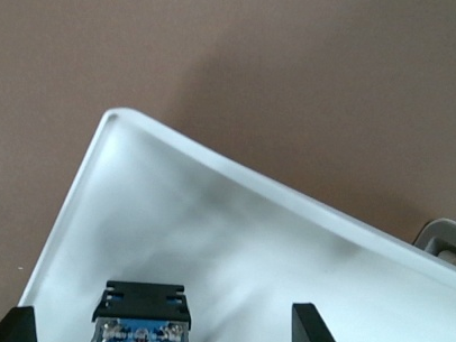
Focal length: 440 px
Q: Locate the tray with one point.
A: 202,209
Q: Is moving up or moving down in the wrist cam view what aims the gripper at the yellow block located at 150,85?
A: No yellow block in this image.
